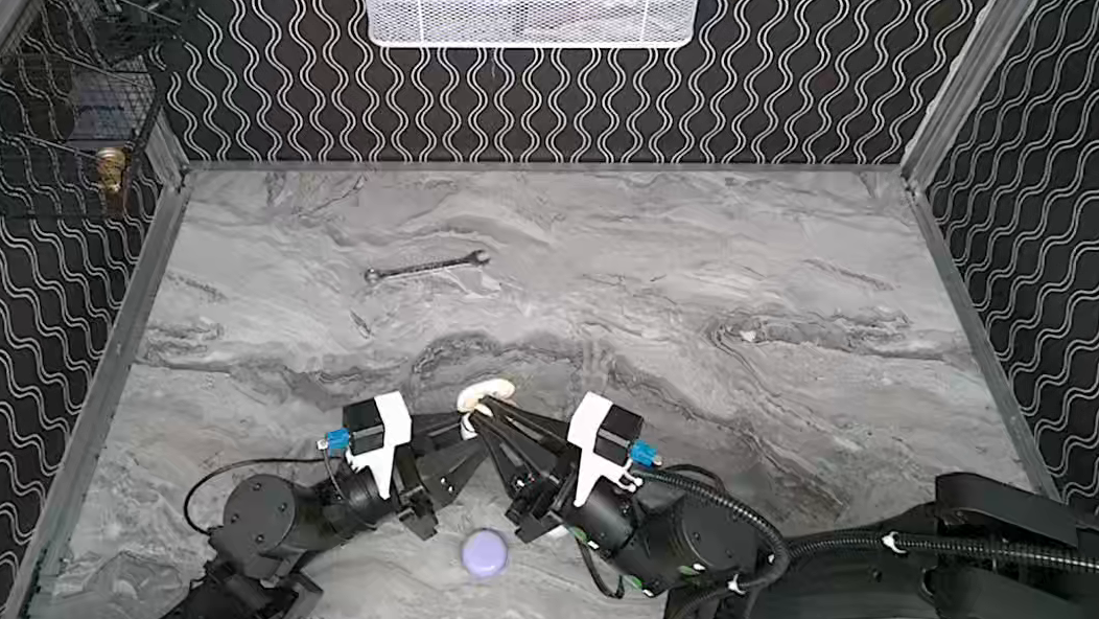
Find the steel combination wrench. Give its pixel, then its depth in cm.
(472, 254), 111.8 cm
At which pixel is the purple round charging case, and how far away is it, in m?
(485, 554), 0.845 m
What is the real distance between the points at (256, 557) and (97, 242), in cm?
65.4
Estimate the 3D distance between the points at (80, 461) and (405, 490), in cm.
57.1
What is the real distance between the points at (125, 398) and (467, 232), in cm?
50.0
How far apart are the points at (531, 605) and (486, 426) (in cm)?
31.6
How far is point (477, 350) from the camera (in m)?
1.023
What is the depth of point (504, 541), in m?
0.866
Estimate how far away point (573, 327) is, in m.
1.048
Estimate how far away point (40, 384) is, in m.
0.922
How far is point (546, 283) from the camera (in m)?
1.105
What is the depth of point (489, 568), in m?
0.834
